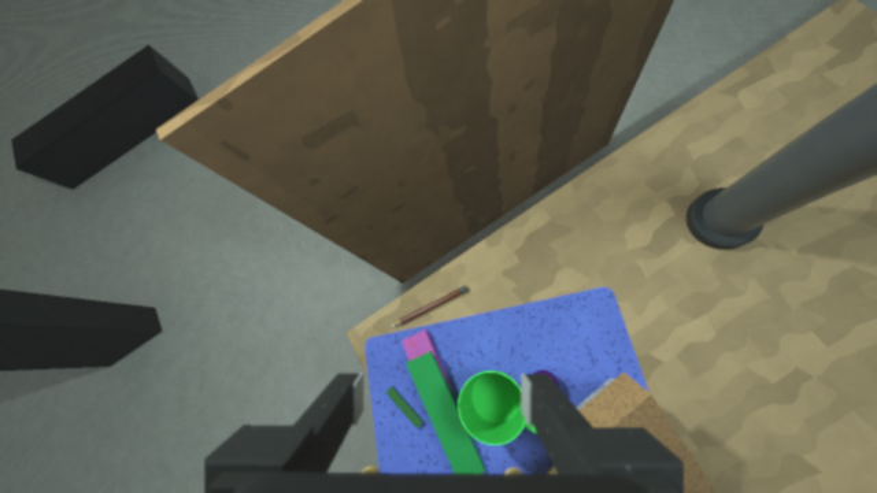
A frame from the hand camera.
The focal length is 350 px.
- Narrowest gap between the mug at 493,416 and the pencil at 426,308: 4.7 inches
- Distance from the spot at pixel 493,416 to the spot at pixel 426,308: 7.3 inches
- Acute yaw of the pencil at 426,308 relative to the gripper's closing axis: 25°
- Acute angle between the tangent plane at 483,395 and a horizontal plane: 0°
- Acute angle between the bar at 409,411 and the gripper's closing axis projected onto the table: 43°
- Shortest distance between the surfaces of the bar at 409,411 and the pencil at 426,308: 3.6 inches
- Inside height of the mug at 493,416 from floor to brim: 3.8 inches
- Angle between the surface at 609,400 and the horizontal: 50°
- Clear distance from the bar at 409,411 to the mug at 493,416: 3.0 inches
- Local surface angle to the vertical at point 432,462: 90°
